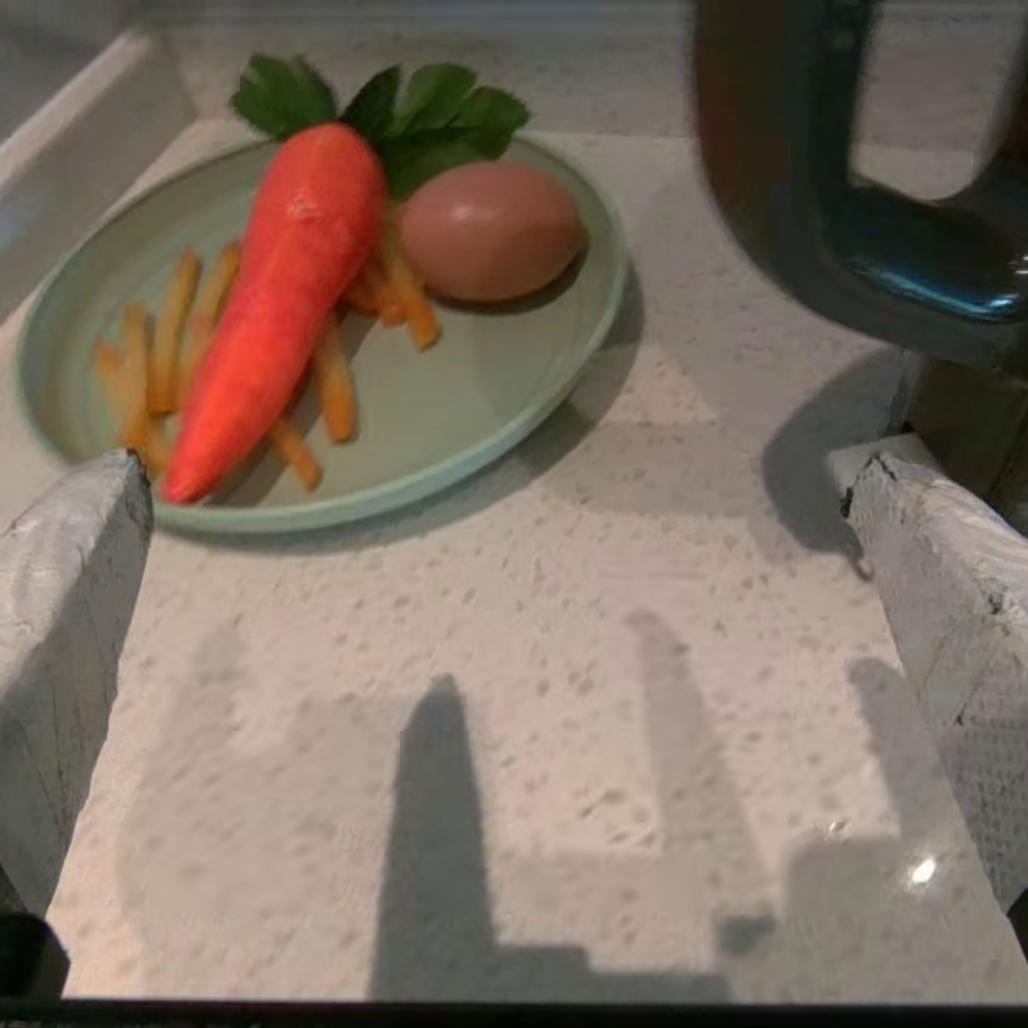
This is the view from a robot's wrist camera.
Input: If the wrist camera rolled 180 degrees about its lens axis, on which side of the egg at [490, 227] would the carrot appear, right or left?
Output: right
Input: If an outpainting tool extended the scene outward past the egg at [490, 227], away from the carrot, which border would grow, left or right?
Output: right
